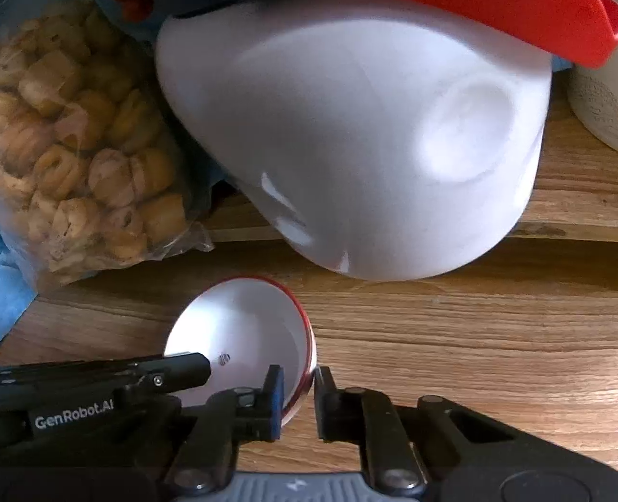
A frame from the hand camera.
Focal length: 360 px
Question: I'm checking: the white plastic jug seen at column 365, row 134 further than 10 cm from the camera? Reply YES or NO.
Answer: NO.

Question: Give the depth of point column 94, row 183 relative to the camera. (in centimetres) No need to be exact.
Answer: 13

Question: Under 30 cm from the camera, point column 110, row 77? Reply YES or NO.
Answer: YES.

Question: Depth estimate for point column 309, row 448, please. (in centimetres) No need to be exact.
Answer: 16

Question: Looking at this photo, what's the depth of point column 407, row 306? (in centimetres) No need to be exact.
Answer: 18

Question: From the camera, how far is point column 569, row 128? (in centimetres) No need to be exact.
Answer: 12

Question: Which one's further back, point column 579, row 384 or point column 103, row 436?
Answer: point column 579, row 384

